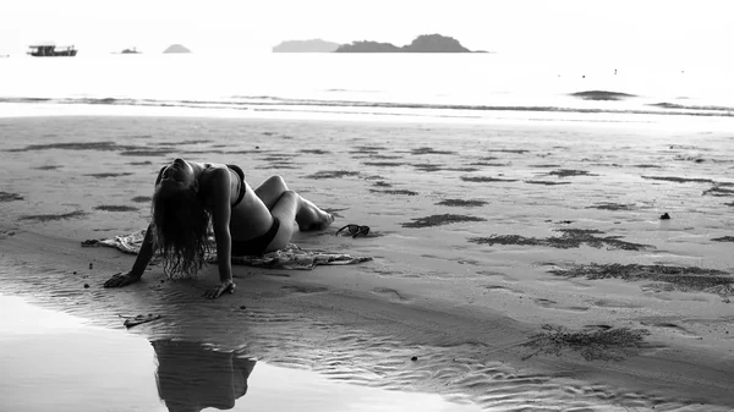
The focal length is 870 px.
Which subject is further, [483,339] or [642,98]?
[642,98]

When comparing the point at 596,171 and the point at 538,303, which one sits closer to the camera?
the point at 538,303

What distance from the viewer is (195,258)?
6.27 m

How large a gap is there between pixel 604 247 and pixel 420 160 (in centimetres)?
671

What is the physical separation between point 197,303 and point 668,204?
593 cm

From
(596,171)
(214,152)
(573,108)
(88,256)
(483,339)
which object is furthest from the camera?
(573,108)

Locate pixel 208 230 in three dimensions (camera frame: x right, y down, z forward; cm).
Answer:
(-121, 19, 664)

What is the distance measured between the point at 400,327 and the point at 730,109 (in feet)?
96.0

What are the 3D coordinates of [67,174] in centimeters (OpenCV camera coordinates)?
(-415, -44, 1209)

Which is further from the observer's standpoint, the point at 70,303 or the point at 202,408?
the point at 70,303

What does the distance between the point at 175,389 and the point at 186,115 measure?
23486 millimetres

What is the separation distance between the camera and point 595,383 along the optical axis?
14.5 feet

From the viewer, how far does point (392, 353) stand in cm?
495

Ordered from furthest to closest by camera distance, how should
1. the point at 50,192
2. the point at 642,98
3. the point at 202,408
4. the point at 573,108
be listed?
the point at 642,98 > the point at 573,108 > the point at 50,192 > the point at 202,408

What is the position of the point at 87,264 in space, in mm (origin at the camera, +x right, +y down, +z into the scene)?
(-2312, 486, 7207)

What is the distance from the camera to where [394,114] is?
2914 cm

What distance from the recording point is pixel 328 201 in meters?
10.1

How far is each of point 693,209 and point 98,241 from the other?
6.14m

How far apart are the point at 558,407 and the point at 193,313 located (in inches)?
105

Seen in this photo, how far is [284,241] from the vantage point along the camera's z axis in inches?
284

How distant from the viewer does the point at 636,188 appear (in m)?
11.0

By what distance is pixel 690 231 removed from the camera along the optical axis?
27.0 ft

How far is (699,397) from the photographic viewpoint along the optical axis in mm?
4246
